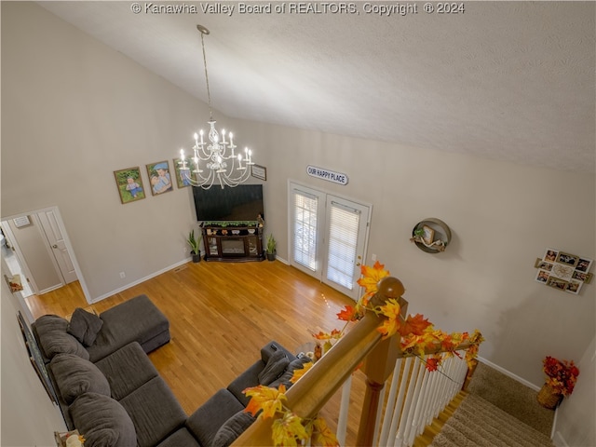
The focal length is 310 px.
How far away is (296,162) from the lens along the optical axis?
211 inches

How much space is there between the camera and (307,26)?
82.0 inches

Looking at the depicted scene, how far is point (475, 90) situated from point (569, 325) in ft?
9.53

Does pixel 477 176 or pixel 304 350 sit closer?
pixel 477 176

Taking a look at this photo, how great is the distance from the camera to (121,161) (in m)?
5.02

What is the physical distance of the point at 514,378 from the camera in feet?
13.0

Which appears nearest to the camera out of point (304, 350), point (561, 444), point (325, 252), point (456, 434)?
point (456, 434)

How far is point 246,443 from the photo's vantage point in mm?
631

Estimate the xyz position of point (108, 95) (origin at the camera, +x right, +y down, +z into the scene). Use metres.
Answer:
(-2.82, -1.91, 4.61)

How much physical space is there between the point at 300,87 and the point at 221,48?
34.6 inches

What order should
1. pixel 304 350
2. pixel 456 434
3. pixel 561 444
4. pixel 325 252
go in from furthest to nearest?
pixel 325 252, pixel 304 350, pixel 561 444, pixel 456 434

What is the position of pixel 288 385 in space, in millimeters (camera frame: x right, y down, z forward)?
(-94, 1556, 2977)

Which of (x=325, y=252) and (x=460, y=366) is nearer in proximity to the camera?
(x=460, y=366)

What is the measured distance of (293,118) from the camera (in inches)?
184

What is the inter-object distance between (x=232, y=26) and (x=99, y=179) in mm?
3602

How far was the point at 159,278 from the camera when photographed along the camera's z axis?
238 inches

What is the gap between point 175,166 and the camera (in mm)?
5691

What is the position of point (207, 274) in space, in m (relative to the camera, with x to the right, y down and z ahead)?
(-1.82, 1.02, 6.20)

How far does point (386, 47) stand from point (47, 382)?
3.61 meters

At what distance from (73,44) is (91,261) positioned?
3.23 metres

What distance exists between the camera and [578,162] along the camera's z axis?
2.77 meters

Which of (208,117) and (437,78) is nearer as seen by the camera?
(437,78)

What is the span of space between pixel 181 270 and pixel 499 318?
5479 millimetres
